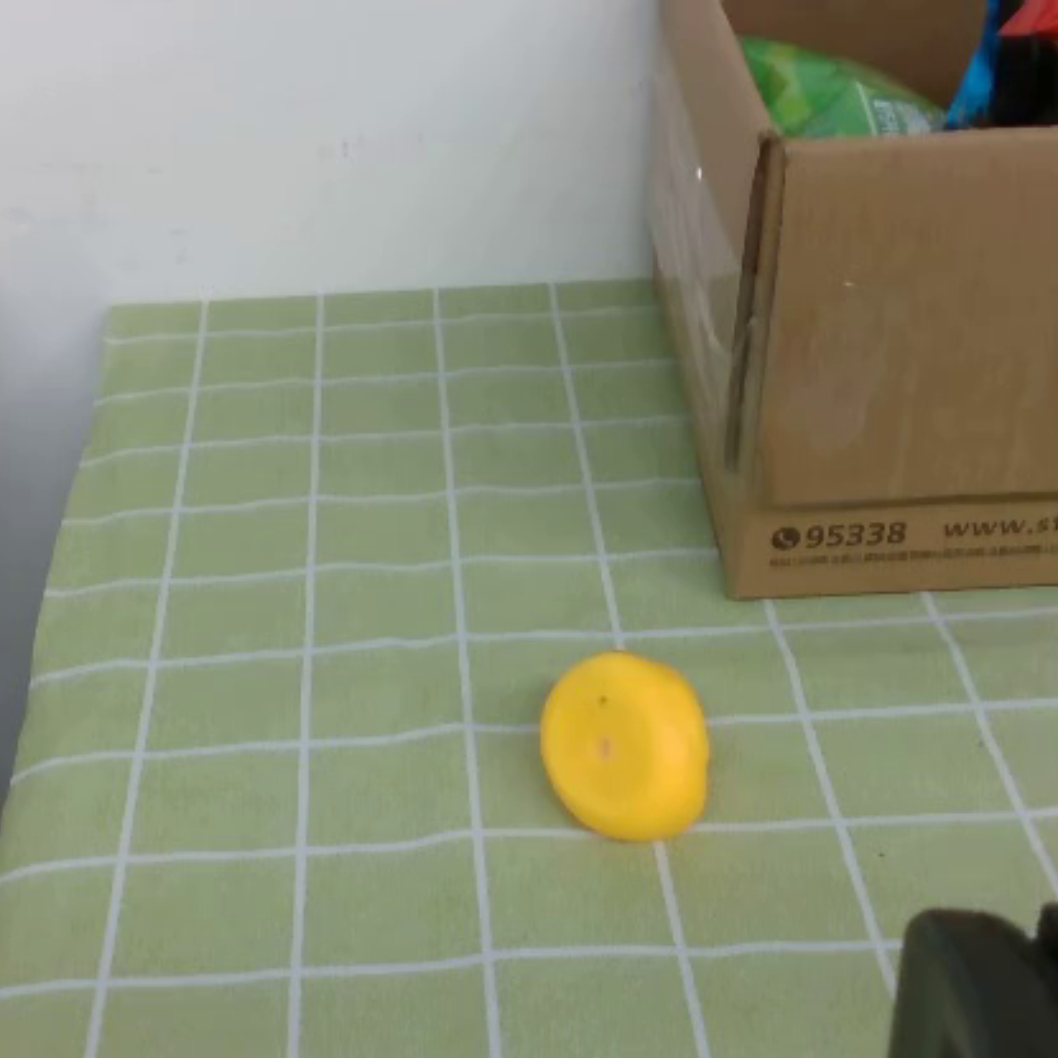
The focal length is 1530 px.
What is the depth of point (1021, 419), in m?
0.400
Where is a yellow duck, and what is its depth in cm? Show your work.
Location: (623, 745)
Opposite edges: (624, 653), (624, 840)
Size in pixels = 840 - 653 = 187 px
True size ≈ 4.5 cm
Depth = focal length * true size / size in pixels = 1530 * 4.5 / 187 = 36.8 cm
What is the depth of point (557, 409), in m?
0.526
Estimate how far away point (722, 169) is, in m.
0.408
